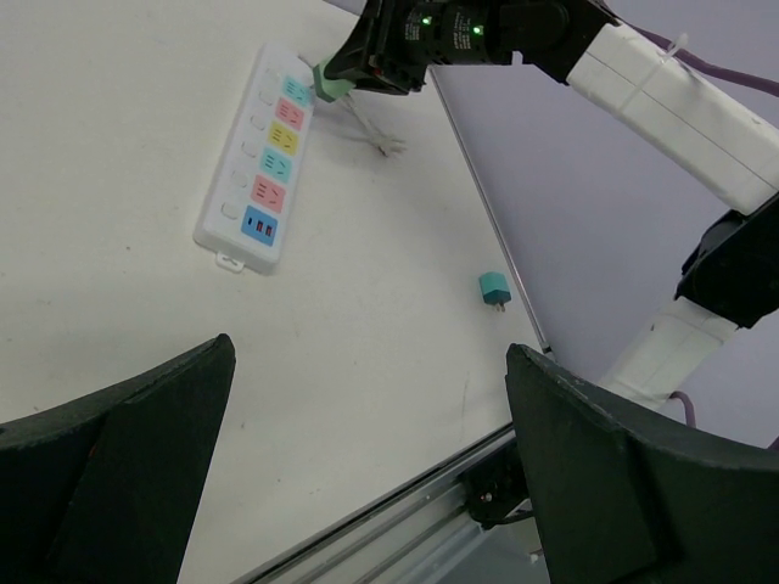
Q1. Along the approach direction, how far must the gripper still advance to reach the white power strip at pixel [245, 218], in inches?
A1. 10.4

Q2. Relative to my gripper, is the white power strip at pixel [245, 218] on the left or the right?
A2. left

